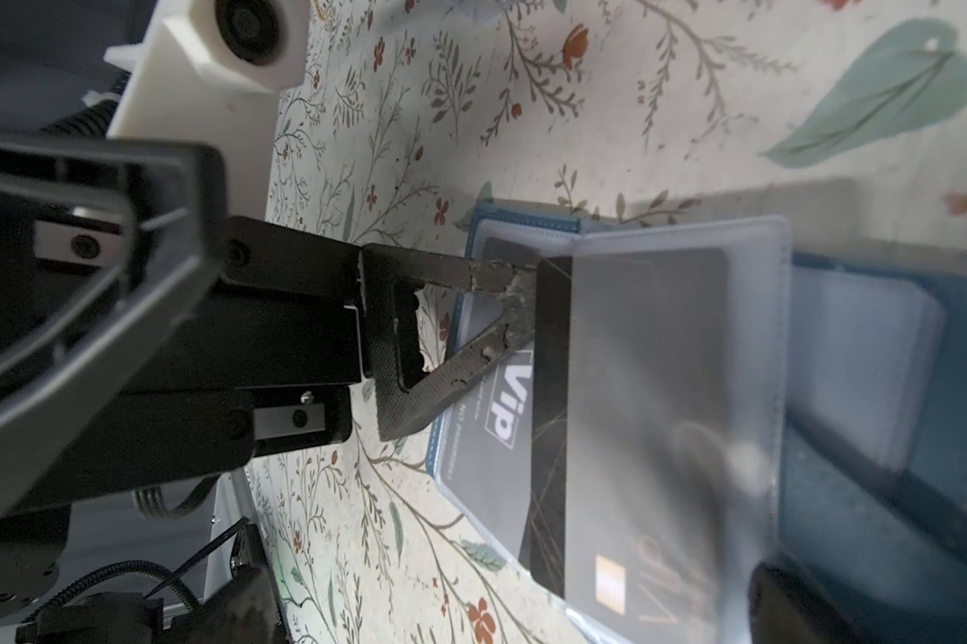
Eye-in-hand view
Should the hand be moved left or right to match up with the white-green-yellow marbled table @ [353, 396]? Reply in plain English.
I don't see any white-green-yellow marbled table in this image.
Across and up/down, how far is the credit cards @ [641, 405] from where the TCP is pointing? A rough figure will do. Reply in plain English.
Just 3 cm to the right and 2 cm up.
